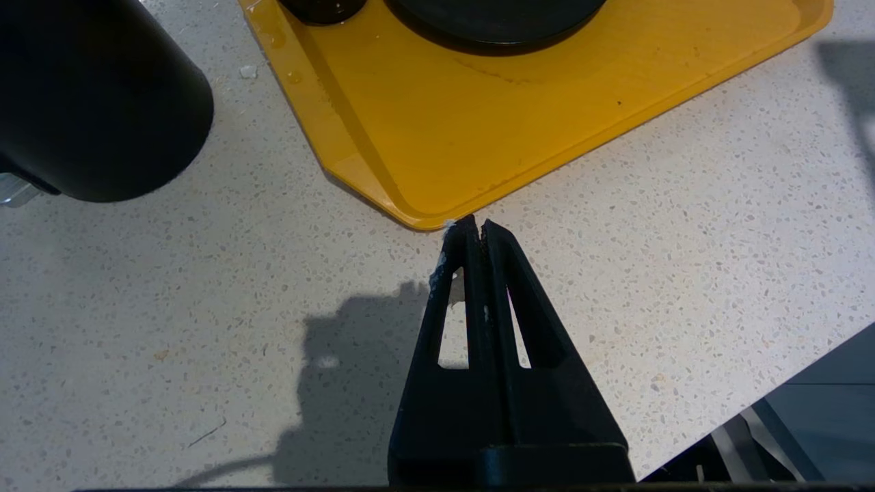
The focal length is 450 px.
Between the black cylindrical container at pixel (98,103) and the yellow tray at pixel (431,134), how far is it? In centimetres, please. roughly 20.0 centimeters
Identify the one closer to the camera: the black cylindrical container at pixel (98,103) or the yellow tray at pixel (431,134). the black cylindrical container
